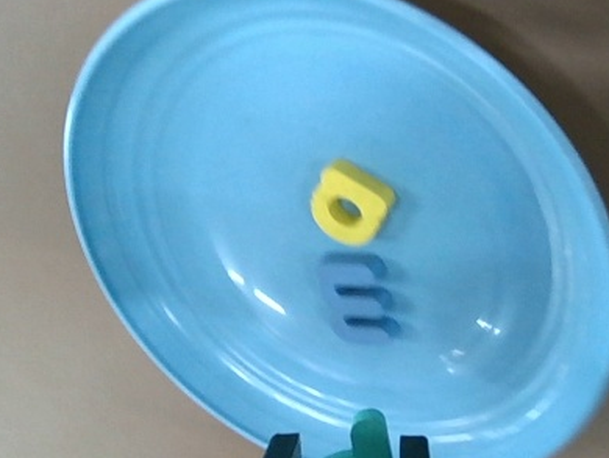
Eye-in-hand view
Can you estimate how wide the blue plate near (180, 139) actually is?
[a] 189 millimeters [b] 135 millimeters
[a] 189 millimeters
